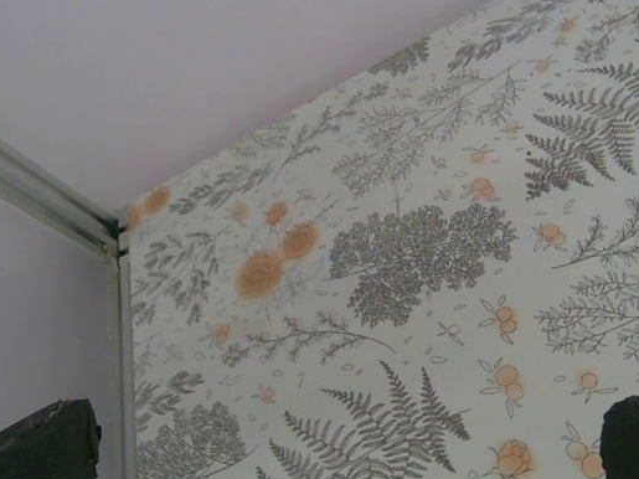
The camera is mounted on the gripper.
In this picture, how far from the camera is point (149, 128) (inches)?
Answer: 19.3 inches
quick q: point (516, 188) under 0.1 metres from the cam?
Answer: no
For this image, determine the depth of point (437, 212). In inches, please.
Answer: 14.7 inches
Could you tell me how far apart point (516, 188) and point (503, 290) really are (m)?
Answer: 0.075 metres
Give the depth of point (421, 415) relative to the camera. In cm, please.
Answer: 31.2 centimetres
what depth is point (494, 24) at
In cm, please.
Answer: 43.3 centimetres
